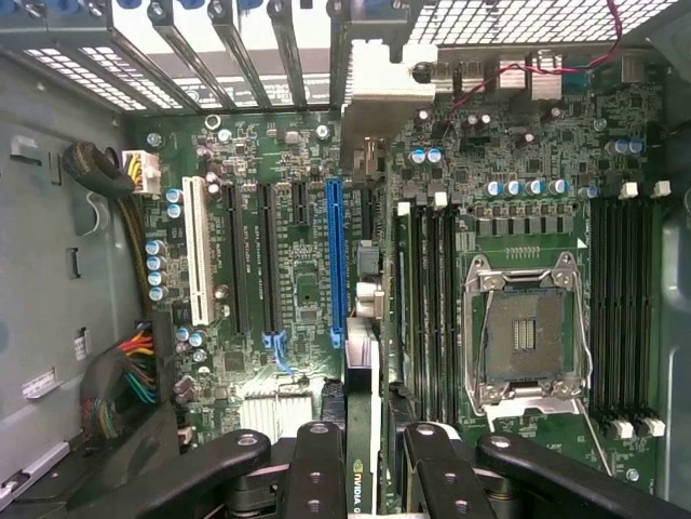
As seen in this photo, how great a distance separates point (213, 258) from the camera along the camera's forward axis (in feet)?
0.839

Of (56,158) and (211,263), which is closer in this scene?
(56,158)

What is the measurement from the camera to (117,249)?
236 mm

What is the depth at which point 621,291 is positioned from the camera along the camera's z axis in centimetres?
26.8

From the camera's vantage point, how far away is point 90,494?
0.528 ft

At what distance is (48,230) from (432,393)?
22.4cm

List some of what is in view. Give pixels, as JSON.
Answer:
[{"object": "gpu", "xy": [363, 378]}]

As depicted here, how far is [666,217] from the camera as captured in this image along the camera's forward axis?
0.864 feet

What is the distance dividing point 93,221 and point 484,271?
8.72 inches

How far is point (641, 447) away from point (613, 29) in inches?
10.07

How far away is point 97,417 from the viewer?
7.59 inches

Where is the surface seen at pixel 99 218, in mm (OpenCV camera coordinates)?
(-124, -23, 214)

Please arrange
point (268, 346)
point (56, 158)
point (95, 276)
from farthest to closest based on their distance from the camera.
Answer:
point (268, 346)
point (95, 276)
point (56, 158)

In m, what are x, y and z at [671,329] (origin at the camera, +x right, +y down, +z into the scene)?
(0.206, 0.041, 0.266)

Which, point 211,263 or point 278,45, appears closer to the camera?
point 278,45

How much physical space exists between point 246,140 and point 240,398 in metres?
0.159

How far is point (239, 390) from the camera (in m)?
0.265

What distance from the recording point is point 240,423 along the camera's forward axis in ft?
0.866
